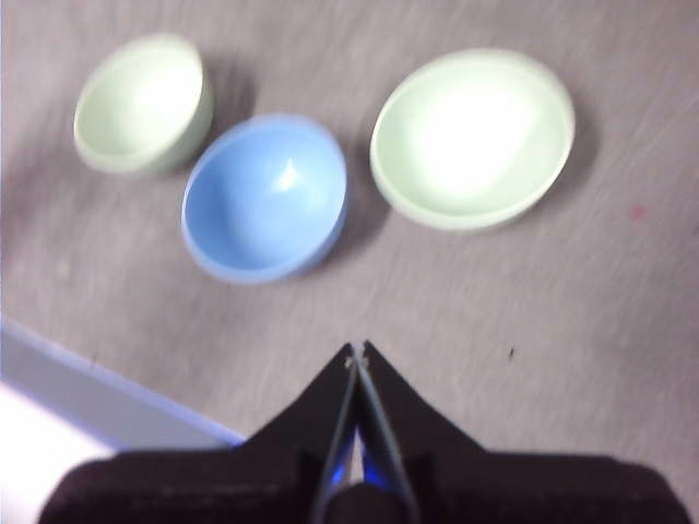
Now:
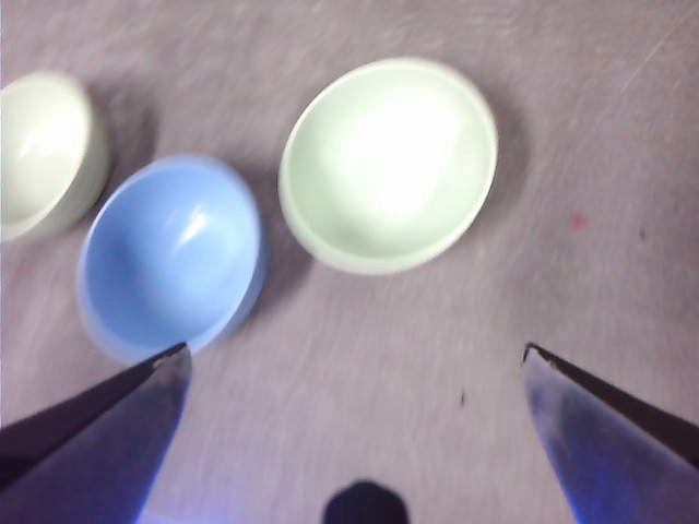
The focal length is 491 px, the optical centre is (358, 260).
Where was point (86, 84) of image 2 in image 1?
[200, 49]
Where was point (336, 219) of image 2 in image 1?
[413, 188]
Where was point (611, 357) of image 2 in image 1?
[656, 332]
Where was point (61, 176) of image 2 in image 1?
[167, 128]
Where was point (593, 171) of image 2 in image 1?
[656, 170]
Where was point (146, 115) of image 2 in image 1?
[247, 87]
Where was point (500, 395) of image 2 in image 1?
[548, 356]
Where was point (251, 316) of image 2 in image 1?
[324, 262]
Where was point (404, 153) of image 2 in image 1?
[482, 137]
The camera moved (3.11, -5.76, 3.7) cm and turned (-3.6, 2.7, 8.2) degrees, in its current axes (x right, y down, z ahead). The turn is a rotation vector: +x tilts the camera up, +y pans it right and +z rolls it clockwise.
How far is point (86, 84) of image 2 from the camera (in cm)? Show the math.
Same point in image 1: (200, 49)
Lens distortion: small
With the camera's turn undone = (200, 49) rotated by (3.6, -2.7, -8.2) degrees = (137, 35)
Parallax in x = 137 - 86 = 51 px
Pixels from centre = 137 - 358 = -221 px
Depth = (focal length · move right - pixels from centre · move ahead) / parallax = (491 · 3.11 - (-221) · 3.7) / 51 = (1527.01 - (-817.7)) / 51 = 2344.71 / 51 = 46.0 cm
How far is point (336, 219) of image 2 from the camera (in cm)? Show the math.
Same point in image 1: (413, 188)
Lens distortion: small
With the camera's turn undone = (413, 188) rotated by (3.6, -2.7, -8.2) degrees = (377, 151)
Parallax in y = 151 - 219 = -68 px
Pixels from centre = 151 - 260 = -109 px
Depth = (focal length · move down - pixels from centre · move ahead) / parallax = (491 · (-5.76) - (-109) · 3.7) / (-68) = (-2828.16 - (-403.3)) / (-68) = -2424.86 / (-68) = 35.7 cm
